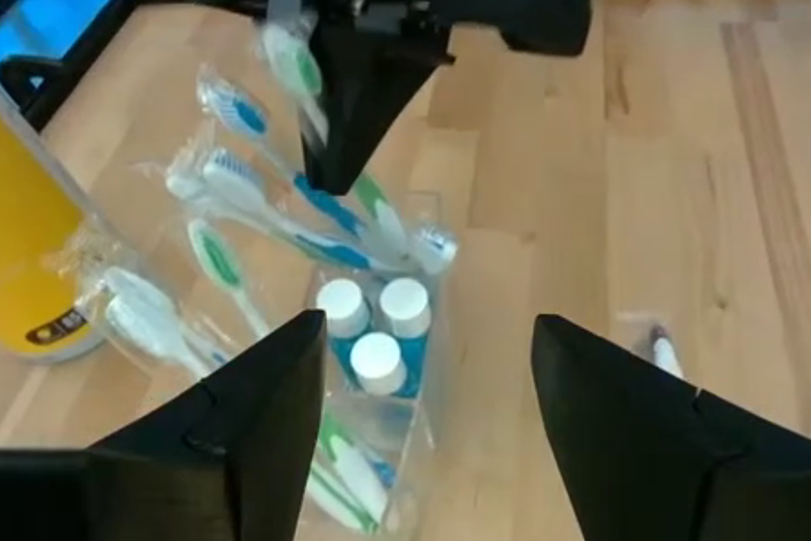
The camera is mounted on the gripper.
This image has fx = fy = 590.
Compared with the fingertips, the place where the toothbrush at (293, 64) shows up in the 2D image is higher.
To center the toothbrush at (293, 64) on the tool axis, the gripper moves 4 cm left and 4 cm up.
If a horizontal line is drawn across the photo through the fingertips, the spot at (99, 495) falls below it.
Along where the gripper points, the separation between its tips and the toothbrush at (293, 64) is 14 cm.
